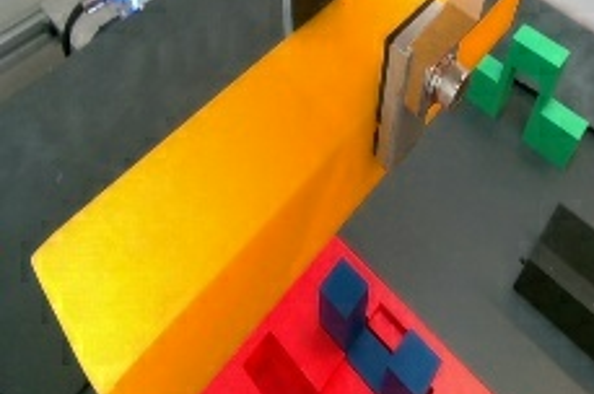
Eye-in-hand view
gripper opening for the blue square post seen at (343, 294): 3.9 cm
the long yellow-orange rectangular bar vs the blue square post seen at (343, 294) farther: the blue square post
measured distance the blue square post seen at (343, 294) to the long yellow-orange rectangular bar seen at (162, 276): 23.3 cm
